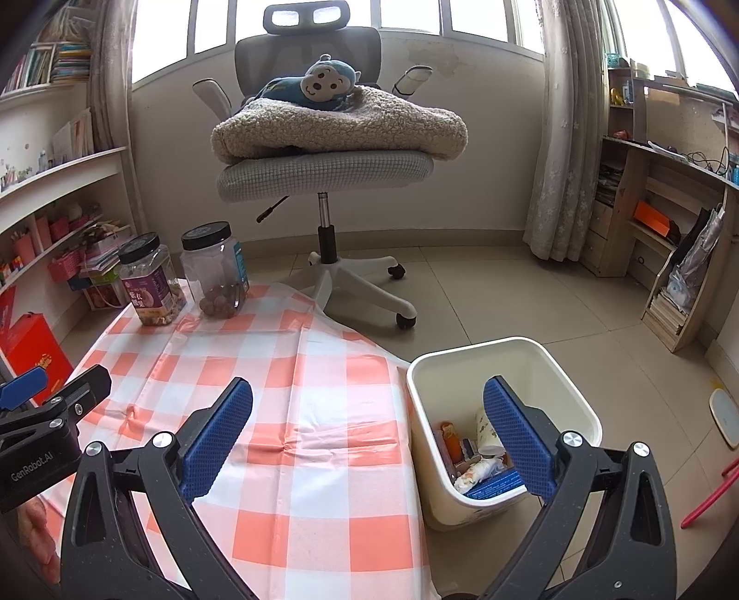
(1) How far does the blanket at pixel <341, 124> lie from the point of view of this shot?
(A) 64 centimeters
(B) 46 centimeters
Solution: (B)
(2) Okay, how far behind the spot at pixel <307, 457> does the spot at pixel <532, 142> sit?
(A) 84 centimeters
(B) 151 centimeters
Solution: (A)
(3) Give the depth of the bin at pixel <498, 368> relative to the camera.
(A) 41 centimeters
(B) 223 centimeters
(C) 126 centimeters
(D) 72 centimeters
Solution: (A)
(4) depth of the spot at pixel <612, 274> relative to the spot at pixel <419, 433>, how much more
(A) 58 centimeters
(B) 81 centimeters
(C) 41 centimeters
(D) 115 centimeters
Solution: (B)
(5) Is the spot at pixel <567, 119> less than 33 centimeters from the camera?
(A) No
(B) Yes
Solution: (A)
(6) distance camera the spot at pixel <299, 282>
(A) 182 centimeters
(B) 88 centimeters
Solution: (B)
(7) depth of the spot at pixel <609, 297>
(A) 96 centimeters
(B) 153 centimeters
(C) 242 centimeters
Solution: (A)
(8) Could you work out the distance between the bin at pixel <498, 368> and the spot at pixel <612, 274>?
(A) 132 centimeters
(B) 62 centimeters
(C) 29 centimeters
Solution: (A)
